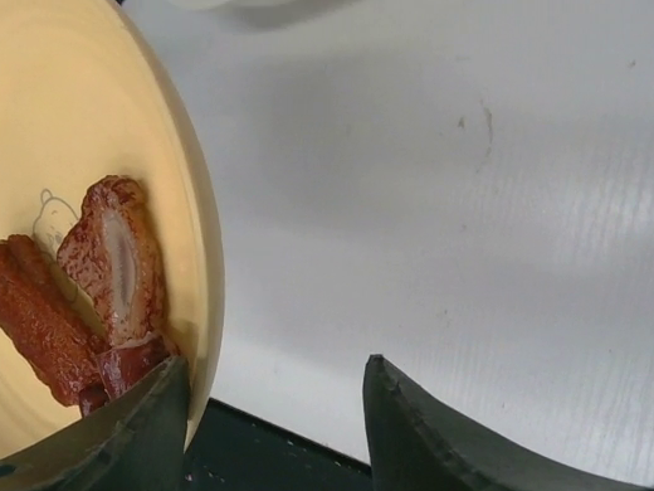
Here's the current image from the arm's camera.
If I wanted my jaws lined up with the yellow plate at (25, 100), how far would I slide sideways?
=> left 9.9 centimetres
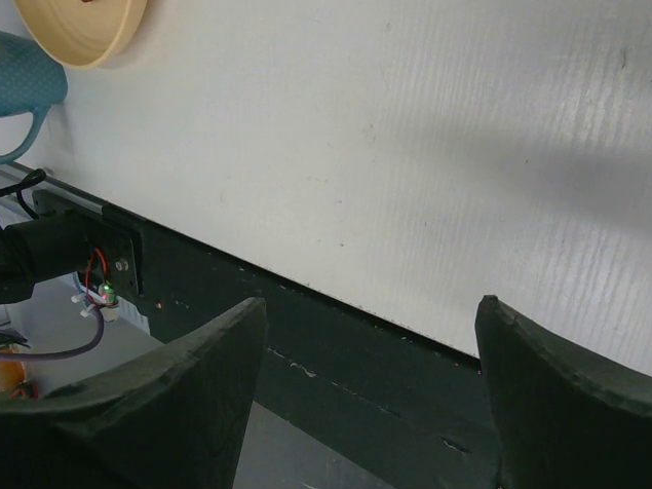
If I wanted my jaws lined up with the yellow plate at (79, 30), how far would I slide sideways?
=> left 24.8 centimetres
